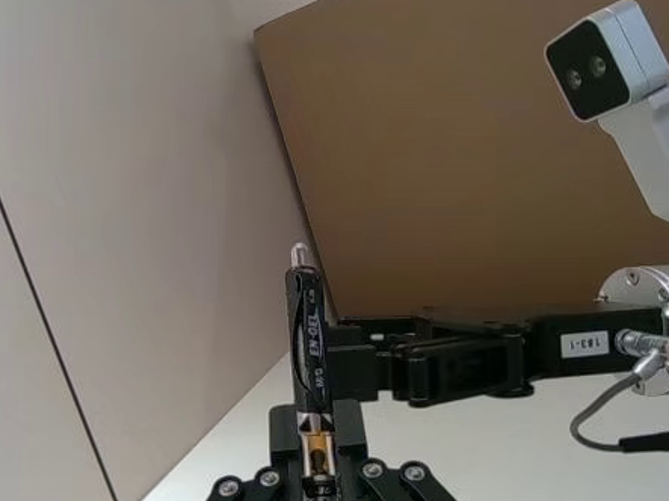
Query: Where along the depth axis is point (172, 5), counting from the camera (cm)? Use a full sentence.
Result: Relative to the camera, point (172, 5) sits at a depth of 80.9 cm.
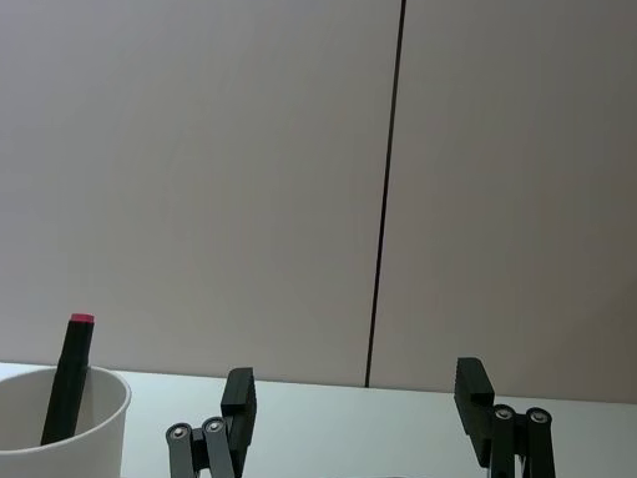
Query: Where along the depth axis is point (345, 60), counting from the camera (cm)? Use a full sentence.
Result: Relative to the camera, point (345, 60) sits at a depth of 45.2 cm.
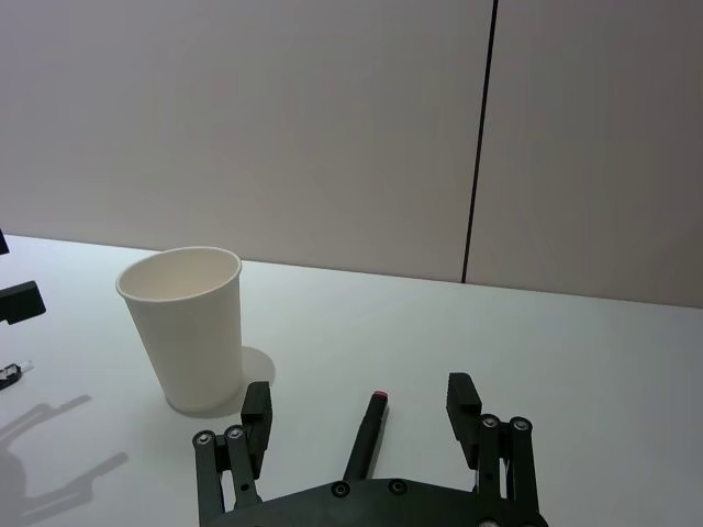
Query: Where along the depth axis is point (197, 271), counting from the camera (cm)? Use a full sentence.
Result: Relative to the camera, point (197, 271) sits at a depth of 35.7 cm.
